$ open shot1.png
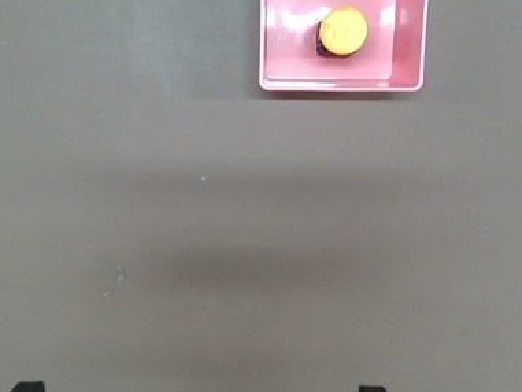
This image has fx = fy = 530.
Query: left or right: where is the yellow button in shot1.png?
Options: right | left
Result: right
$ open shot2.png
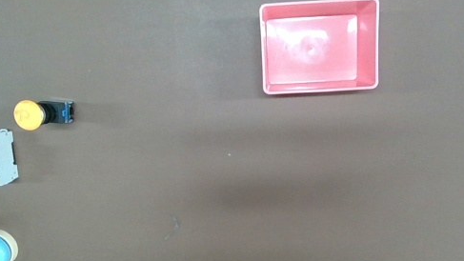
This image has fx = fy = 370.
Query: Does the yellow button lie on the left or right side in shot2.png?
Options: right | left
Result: left
